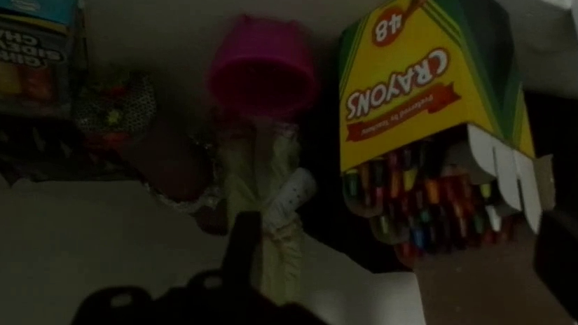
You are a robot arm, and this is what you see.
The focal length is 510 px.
the surface at (x=156, y=178) vs the surface at (x=449, y=82) farther: surface at (x=156, y=178)
real distance the pale figurine at (x=280, y=253) to the surface at (x=156, y=178) (centimeters): 9.9
distance from camera to the pale figurine at (x=280, y=253) (centimeters): 33.1
depth of the surface at (x=193, y=92) (centimeters): 33.7
the surface at (x=431, y=128) vs the surface at (x=272, y=284) nearer: surface at (x=431, y=128)
the surface at (x=85, y=246) z-depth (centimeters): 50.8
dist the surface at (x=449, y=82) to the surface at (x=272, y=284) (centimeters): 17.8
measured depth of the surface at (x=482, y=258) (centimeters): 24.1
